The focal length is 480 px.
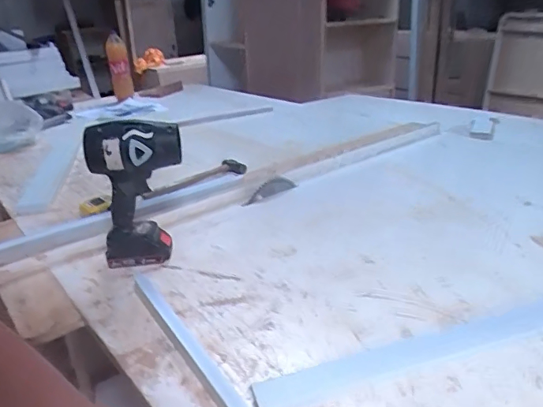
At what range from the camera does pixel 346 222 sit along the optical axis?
102.0 centimetres

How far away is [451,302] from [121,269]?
551mm

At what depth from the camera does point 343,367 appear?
581 millimetres

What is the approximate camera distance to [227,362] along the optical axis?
61.7 centimetres

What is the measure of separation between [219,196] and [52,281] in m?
0.417

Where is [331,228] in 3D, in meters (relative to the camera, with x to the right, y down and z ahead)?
(0.122, 0.051, 0.984)

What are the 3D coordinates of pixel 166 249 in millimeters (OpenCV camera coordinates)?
(-193, 85, 884)

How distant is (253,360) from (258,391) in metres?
0.073

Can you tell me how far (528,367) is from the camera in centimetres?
57.8

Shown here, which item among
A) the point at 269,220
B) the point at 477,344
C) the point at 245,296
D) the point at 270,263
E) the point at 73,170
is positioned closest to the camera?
the point at 477,344

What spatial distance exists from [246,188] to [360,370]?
617 millimetres

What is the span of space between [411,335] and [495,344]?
0.103 metres

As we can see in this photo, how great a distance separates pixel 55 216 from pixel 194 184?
32.2cm

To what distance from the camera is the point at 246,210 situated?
107.5cm

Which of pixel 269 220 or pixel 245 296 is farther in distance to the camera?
pixel 269 220

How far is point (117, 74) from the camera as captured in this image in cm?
211.8

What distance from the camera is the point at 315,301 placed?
2.410 ft

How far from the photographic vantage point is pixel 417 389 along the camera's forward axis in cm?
56.3

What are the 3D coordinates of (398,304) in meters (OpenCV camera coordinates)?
(0.189, 0.150, 0.717)

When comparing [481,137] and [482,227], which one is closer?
[482,227]

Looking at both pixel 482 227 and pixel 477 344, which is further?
pixel 482 227

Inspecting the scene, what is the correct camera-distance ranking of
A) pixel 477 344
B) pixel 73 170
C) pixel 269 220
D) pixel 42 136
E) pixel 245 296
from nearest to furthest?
pixel 477 344
pixel 245 296
pixel 269 220
pixel 73 170
pixel 42 136

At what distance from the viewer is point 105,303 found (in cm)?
76.6
